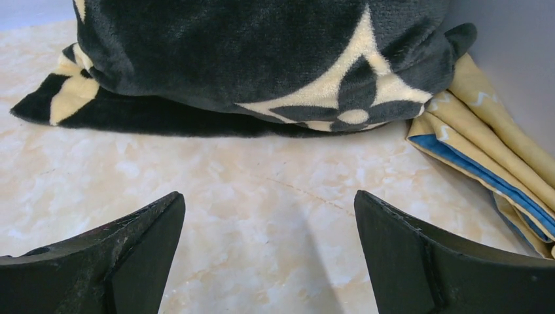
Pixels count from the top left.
the big dark blanket at (262,59) along-axis offset from the gripper tips (cm):
9.4
the yellow cloth at (484,131) lateral position vs fingertips (cm; use signs: + is right):
17.4
the big dark blanket at (262,59) offset left or right of the fingertips (cm; positive means right):
-0.6
the yellow cloth at (484,131) approach depth from the gripper tips (cm):
8.4
